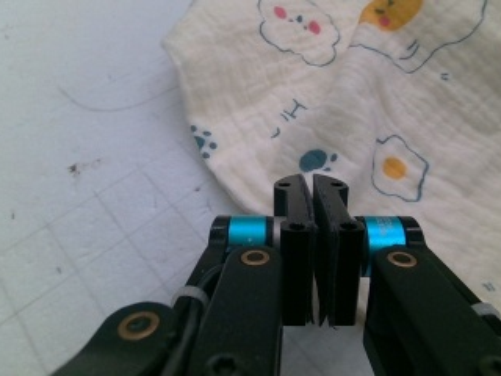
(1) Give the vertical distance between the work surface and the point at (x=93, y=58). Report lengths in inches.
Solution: 0.0
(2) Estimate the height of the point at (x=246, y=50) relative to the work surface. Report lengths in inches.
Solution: 0.6
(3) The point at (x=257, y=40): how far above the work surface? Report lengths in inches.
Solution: 0.6
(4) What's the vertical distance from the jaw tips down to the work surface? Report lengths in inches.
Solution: 0.7
